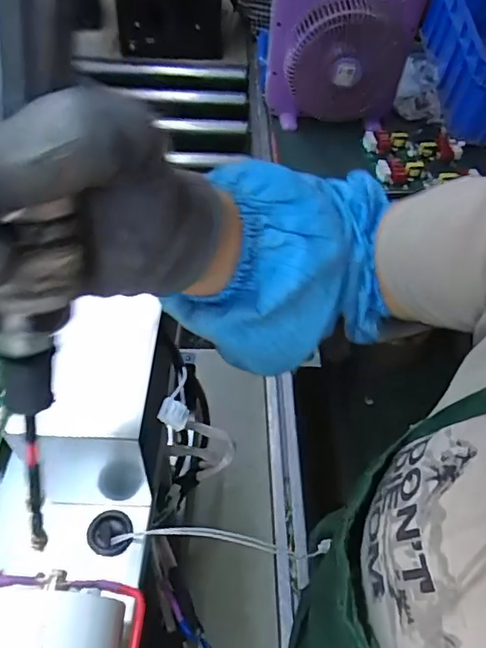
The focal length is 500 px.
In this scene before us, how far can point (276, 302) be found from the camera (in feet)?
0.86

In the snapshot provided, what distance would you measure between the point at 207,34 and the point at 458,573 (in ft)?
4.65

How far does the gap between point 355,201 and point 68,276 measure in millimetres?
201

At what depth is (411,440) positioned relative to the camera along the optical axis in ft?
0.93

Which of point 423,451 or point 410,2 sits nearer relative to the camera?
point 423,451

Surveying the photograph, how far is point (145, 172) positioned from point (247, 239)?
10.0 cm

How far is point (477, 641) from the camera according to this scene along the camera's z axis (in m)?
0.21

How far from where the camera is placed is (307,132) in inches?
44.90

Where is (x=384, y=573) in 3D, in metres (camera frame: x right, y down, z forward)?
(0.070, 0.123, 0.250)

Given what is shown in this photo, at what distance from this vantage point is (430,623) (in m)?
0.22

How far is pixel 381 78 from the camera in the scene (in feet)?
3.53

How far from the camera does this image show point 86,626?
24.8cm

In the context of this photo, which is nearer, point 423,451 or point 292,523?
point 423,451

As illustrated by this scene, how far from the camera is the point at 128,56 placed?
50.72 inches

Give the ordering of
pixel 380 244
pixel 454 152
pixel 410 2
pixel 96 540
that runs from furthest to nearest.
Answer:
pixel 454 152 > pixel 410 2 > pixel 96 540 > pixel 380 244

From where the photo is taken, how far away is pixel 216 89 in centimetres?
125.9

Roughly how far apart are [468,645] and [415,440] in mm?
97

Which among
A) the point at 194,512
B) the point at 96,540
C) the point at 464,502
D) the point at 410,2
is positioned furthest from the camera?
the point at 410,2

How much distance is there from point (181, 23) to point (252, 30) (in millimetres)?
232

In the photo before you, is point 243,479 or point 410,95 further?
point 410,95

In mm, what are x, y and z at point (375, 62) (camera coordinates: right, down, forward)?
(282, -558, 1024)

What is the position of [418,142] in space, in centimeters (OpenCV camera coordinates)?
(39.6, -40.9, 108.8)

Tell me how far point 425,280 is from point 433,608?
16.1cm
